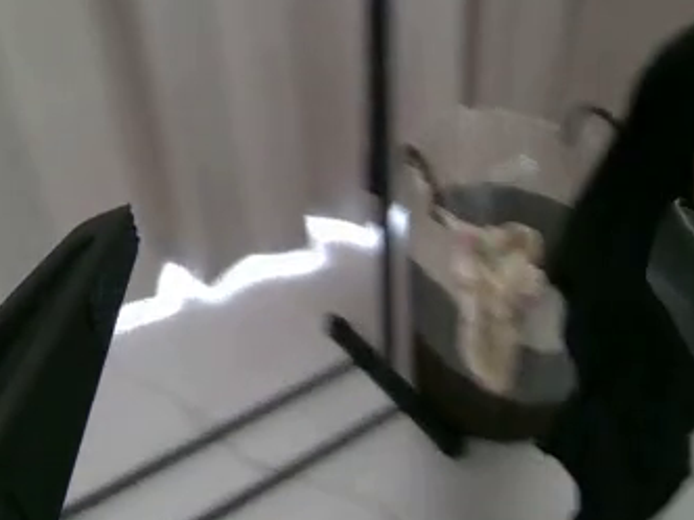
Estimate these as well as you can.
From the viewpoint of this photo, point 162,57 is 3.8 ft away.
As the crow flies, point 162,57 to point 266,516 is 2.6 ft.
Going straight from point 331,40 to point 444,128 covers 1.0 ft.
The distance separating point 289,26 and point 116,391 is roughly 2.5 ft.
